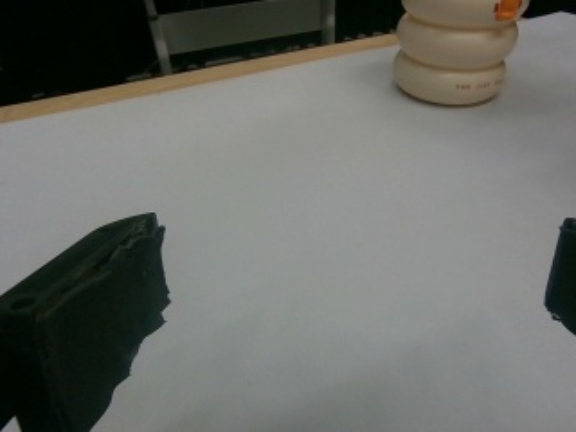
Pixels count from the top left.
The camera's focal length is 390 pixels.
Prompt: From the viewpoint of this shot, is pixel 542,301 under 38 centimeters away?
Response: Yes.

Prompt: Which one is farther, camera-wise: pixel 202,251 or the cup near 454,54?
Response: The cup near 454,54.

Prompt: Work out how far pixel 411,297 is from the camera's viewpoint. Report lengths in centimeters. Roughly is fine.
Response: About 19 centimeters.

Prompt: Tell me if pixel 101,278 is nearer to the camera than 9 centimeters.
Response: Yes.

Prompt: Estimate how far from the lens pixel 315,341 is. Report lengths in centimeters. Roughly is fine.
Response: About 17 centimeters.

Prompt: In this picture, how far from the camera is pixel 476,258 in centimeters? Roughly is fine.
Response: About 20 centimeters.

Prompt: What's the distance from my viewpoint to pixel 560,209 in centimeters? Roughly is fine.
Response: About 23 centimeters.

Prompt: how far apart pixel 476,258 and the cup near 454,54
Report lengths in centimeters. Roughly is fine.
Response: About 19 centimeters.

